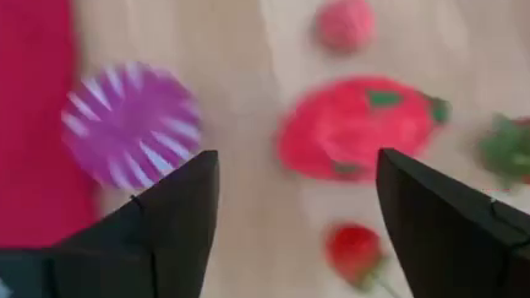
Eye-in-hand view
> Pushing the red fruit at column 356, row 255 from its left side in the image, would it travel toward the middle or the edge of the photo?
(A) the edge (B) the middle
A
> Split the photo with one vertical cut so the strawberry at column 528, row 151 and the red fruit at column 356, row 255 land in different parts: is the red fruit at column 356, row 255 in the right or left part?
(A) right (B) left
B
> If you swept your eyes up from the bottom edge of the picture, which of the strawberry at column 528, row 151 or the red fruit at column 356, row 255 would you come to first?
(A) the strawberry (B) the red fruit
B
